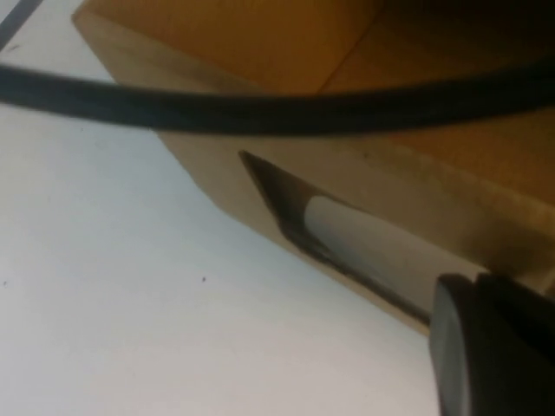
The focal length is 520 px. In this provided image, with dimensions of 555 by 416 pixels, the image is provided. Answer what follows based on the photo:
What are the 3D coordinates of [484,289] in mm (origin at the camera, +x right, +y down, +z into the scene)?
(42, 15, 104)

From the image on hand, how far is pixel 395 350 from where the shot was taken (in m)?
0.37

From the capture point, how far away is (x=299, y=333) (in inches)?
15.22

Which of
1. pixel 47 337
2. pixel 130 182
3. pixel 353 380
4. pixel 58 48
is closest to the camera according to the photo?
pixel 353 380

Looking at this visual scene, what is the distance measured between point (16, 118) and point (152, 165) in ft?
0.58

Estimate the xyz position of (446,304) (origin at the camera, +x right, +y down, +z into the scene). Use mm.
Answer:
(36, 19, 109)

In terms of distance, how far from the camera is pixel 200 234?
44.3 centimetres

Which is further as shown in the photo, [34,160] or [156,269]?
[34,160]

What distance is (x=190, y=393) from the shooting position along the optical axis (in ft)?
1.25

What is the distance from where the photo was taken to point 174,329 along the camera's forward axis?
0.41 meters

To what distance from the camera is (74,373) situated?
1.325ft

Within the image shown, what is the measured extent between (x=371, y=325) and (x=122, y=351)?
190 mm

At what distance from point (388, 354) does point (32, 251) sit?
31.4 centimetres

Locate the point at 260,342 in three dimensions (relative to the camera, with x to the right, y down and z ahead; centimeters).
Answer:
(-0.7, 9.6, 38.8)

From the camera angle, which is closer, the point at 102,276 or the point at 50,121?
the point at 102,276

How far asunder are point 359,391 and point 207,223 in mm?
183

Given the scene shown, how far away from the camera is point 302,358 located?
377 millimetres

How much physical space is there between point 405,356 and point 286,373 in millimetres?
84

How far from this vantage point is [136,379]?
1.288ft

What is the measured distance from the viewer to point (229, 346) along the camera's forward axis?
391 mm

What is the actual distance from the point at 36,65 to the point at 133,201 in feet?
0.77

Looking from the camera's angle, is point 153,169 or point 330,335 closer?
point 330,335

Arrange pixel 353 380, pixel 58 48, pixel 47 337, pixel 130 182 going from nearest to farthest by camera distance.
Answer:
pixel 353 380 → pixel 47 337 → pixel 130 182 → pixel 58 48
